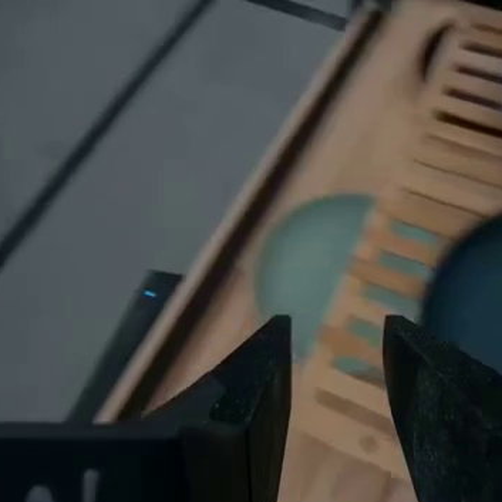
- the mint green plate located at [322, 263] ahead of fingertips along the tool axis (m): 0.371
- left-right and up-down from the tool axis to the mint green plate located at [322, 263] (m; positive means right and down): [0.009, 0.119]
